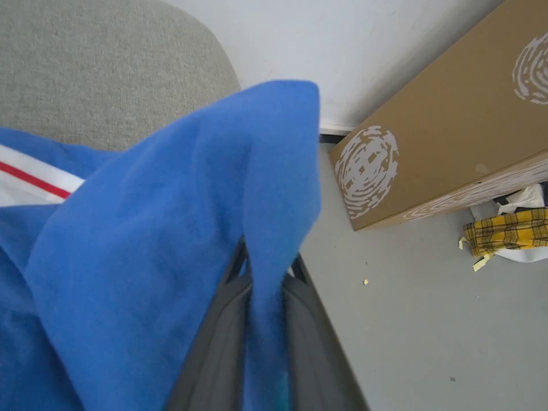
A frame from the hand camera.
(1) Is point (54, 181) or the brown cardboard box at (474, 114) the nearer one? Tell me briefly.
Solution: Point (54, 181) is in front.
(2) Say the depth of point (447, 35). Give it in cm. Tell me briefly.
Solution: Close to 55.8 cm.
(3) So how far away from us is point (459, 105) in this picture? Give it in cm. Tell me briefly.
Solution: Roughly 52.0 cm.
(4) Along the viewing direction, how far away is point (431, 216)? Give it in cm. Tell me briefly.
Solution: Maybe 85.5 cm.
